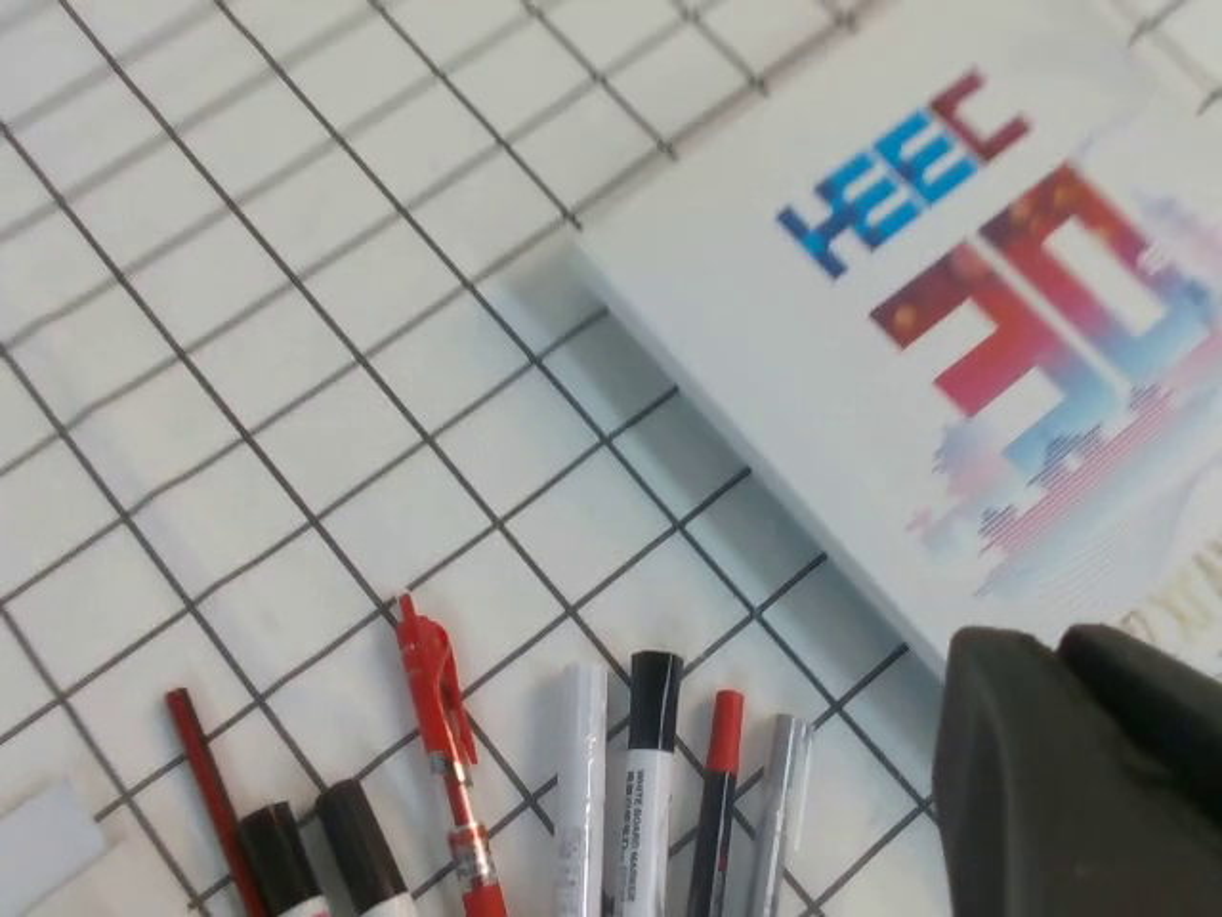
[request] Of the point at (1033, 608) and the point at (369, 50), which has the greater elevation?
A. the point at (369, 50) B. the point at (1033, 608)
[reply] B
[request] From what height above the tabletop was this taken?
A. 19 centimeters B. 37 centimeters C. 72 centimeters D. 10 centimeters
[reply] B
